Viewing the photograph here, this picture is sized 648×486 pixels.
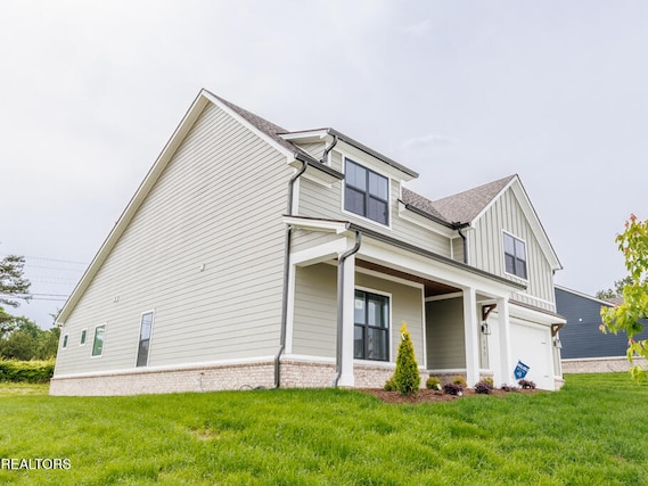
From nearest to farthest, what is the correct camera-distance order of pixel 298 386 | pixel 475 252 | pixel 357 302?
1. pixel 298 386
2. pixel 357 302
3. pixel 475 252

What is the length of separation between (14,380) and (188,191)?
1943 centimetres

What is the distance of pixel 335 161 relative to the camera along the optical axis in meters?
11.5

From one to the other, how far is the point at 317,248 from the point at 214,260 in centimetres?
386

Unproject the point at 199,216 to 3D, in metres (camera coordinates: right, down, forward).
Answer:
(-3.36, -0.71, 13.16)

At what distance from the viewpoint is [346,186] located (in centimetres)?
1159

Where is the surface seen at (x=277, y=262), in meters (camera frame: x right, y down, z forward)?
(-0.97, 0.40, 10.03)

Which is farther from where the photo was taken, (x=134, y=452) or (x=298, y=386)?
(x=298, y=386)

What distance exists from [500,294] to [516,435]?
21.3ft

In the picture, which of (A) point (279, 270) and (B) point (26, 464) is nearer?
(B) point (26, 464)

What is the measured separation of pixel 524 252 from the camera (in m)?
17.0

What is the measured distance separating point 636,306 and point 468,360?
25.6 feet

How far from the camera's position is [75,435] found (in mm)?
5915

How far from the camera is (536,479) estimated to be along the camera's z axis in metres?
4.92

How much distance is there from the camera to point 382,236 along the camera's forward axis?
9.07 metres

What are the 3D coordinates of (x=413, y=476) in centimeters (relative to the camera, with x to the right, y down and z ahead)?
(87, 226, 468)

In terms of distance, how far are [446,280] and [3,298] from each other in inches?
1242

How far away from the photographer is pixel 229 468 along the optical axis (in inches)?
183

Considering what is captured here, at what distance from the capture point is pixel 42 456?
5.22 metres

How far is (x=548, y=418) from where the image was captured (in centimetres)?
735

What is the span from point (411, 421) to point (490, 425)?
46.4 inches

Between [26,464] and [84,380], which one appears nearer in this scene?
[26,464]

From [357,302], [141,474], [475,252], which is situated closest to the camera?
[141,474]
